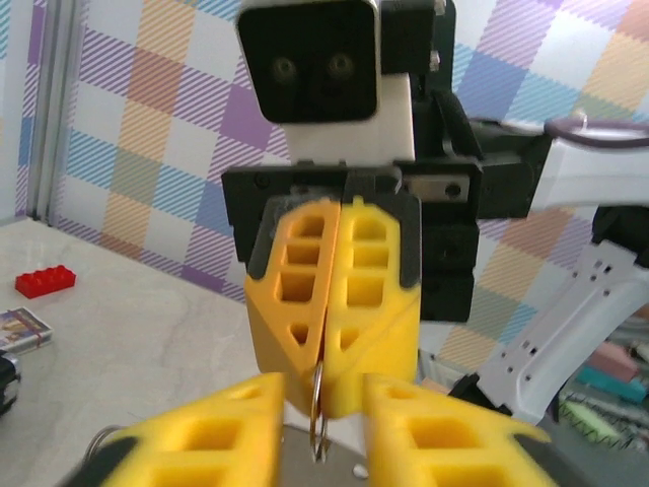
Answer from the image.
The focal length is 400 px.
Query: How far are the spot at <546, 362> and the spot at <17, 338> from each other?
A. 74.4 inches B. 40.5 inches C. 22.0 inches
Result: C. 22.0 inches
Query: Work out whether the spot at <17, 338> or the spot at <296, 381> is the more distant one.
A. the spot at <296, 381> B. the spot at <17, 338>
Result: B. the spot at <17, 338>
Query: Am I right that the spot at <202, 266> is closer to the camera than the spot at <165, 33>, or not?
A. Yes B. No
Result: B. No
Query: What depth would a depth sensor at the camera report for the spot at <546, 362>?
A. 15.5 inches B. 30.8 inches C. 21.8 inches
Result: A. 15.5 inches
